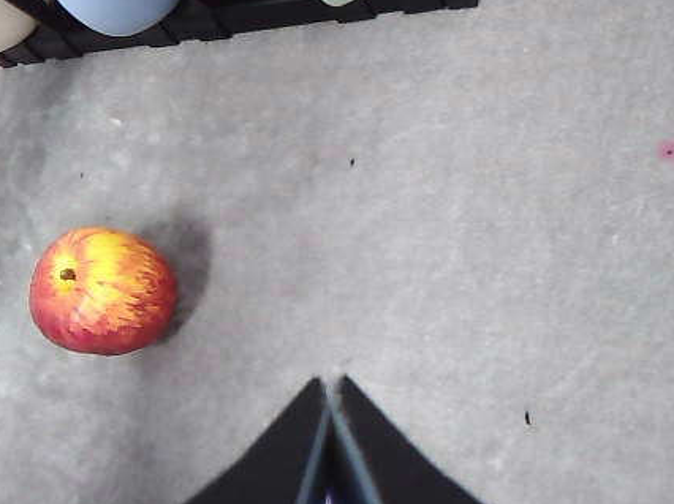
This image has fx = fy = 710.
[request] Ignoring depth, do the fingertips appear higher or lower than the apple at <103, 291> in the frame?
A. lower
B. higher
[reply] A. lower
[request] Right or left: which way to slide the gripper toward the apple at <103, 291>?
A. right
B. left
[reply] B. left
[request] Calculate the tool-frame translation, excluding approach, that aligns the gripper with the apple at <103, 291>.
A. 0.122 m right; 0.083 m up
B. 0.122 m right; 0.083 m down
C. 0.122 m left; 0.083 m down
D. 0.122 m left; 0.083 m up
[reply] C. 0.122 m left; 0.083 m down
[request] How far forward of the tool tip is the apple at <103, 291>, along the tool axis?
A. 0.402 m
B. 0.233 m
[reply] B. 0.233 m
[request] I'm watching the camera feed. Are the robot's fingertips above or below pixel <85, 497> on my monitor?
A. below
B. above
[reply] B. above
